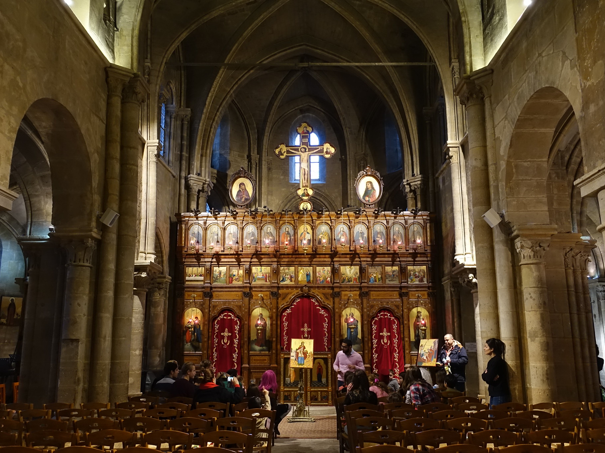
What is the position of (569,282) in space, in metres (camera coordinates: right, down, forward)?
(5.99, 1.25, 13.15)

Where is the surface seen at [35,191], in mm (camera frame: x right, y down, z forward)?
(-6744, -883, 14782)

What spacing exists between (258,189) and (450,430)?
22.7 m

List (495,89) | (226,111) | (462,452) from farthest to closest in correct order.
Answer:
(226,111)
(495,89)
(462,452)

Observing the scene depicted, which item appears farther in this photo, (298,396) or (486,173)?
(298,396)

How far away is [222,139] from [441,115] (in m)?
11.4

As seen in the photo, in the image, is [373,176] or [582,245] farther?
[373,176]

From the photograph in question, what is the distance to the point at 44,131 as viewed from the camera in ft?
37.7

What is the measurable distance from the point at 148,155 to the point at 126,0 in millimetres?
5472

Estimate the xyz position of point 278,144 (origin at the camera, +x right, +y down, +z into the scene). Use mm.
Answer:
(-1250, -4217, 29949)

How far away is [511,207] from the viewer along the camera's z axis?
38.3ft

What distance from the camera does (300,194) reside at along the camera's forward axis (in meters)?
21.4

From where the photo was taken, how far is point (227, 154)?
2808cm

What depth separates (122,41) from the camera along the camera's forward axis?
13548mm

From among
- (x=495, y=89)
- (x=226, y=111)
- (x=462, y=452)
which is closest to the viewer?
(x=462, y=452)

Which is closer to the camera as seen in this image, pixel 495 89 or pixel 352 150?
pixel 495 89

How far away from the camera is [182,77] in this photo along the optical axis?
2266cm

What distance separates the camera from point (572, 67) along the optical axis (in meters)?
8.91

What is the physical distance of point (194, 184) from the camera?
2258 centimetres

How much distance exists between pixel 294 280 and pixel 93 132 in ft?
34.2

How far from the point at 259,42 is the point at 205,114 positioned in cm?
404

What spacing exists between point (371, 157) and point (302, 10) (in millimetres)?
8091

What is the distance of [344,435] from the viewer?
29.3ft
